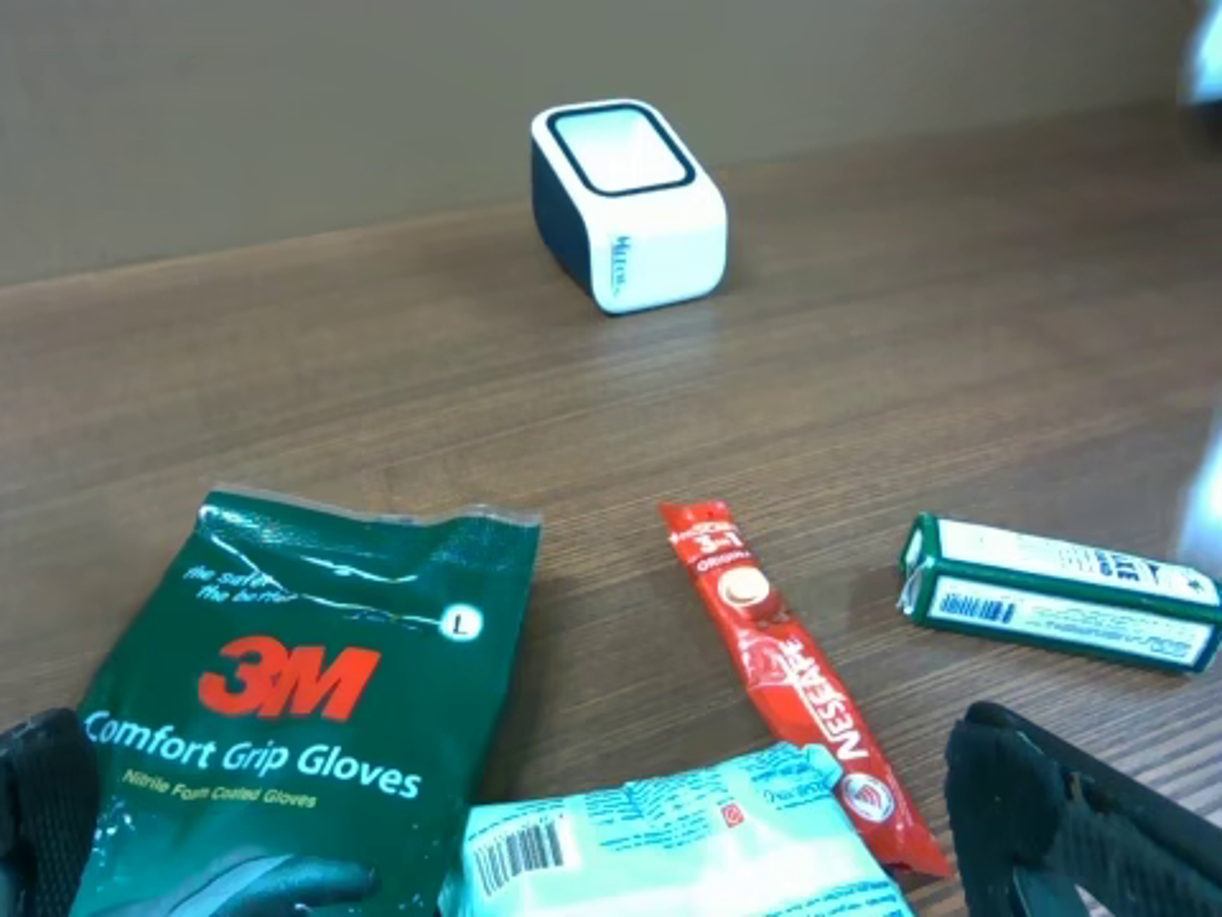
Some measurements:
What's the distance from my viewpoint to the green box at (x=1014, y=587)?
(A) 48.8cm (B) 28.1cm
Answer:
B
how far away is the small white box at (x=630, y=205) from the green packet at (x=288, y=711)
(A) 126.6cm (B) 33.0cm (C) 64.7cm
Answer:
B
What's the depth of the green packet at (x=288, y=711) in this frame?
(A) 8.6cm (B) 25.3cm (C) 14.8cm
Answer:
B
Check whether the small white box at (x=630, y=205) measures more than 6cm from side to side.
(A) No (B) Yes
Answer:
B
